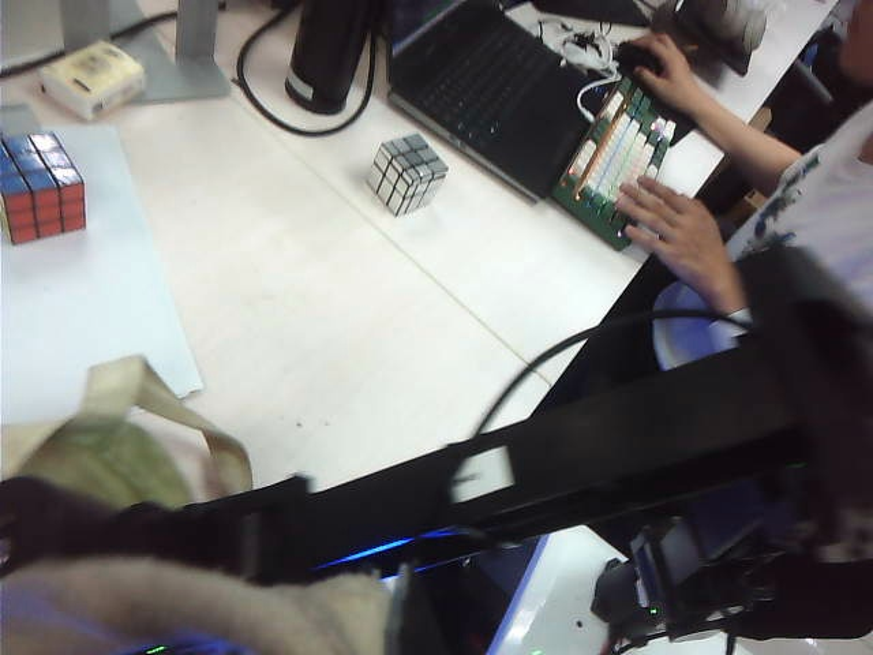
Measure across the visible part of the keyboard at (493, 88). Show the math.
True size ≈ 10.8 cm
Opposite edges: (461, 56), (513, 108)
Size in pixels = √((513 − 461)² + (108 − 56)²) = 74 px
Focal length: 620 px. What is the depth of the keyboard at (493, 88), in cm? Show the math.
Depth = focal length × true size / size in pixels = 620 × 10.8 / 74 = 90.5 cm
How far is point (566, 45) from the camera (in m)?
1.069
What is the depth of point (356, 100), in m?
0.782
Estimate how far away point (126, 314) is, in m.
0.513
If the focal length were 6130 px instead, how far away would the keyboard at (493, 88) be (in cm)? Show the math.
Depth = focal length × true size / size in pixels = 6130 × 10.8 / 74 = 894.6 cm
